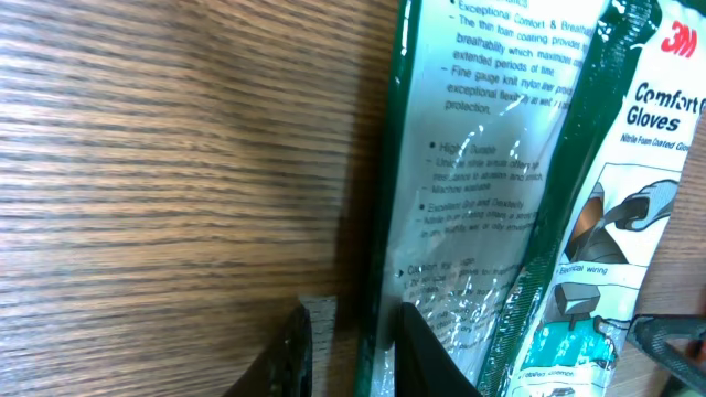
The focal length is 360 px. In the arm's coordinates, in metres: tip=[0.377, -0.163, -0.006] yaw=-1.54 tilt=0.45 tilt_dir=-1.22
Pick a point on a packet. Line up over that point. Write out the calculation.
Packet: pixel (638, 104)
Spot straight below the gripper: (337, 307)
Gap right in the picture ≈ 0.099 m
Gap up in the picture ≈ 0.056 m
Picture right, in the arm's axes = (cos(yaw), sin(yaw)) = (cos(-1.54), sin(-1.54)) = (0.031, -1.000)
Picture up, in the arm's axes = (-sin(yaw), cos(yaw)) = (1.000, 0.031)
Move = gap right * picture right + gap up * picture up = 0.099 * (0.031, -1.000) + 0.056 * (1.000, 0.031) = (0.059, -0.097) m
Target = tip + move = (0.377, -0.163) + (0.059, -0.097) = (0.436, -0.260) m
Distance to move = sqrt(0.059^2 + (-0.097)^2) = 0.114 m
Lined up before the move (within 0.02 m)? 0.114 >= 0.02, so no
